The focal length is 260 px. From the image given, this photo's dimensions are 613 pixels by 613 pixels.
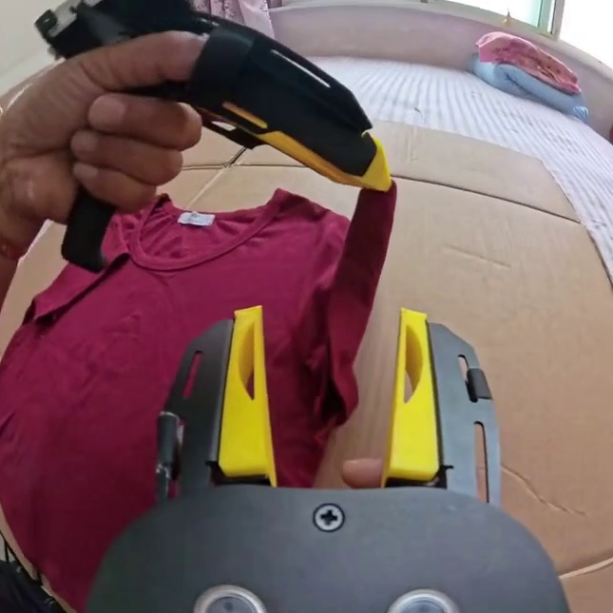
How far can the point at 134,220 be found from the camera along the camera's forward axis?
0.514 meters

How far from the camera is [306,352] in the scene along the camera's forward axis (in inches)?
11.68

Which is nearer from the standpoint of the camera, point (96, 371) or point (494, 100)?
point (96, 371)

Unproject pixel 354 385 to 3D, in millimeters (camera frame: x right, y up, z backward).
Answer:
(49, -83, -268)

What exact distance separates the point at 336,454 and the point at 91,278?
515 millimetres

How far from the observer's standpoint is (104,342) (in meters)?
0.340

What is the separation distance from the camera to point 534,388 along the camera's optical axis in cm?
24.0

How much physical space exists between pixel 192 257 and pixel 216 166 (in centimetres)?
34.4

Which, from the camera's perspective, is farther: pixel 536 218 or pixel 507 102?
pixel 507 102

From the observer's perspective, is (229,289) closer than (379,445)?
No

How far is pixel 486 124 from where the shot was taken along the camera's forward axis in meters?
0.751

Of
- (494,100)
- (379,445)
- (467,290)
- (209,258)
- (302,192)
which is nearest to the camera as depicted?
(379,445)

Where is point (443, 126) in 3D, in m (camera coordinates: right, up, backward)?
(0.462, 0.631, -0.723)

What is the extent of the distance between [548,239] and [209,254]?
62.4 cm

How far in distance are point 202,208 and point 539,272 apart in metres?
0.639

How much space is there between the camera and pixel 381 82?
1113 millimetres

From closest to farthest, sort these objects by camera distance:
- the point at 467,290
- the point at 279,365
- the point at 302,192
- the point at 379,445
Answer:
1. the point at 379,445
2. the point at 279,365
3. the point at 467,290
4. the point at 302,192

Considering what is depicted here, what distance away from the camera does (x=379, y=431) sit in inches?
9.87

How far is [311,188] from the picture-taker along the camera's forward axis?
49.9 centimetres

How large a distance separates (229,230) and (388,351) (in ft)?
1.073

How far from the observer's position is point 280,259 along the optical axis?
0.379 meters

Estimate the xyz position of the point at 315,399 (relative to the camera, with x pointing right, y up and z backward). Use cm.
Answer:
(0.8, -9.8, -26.9)

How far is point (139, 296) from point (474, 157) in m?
0.816
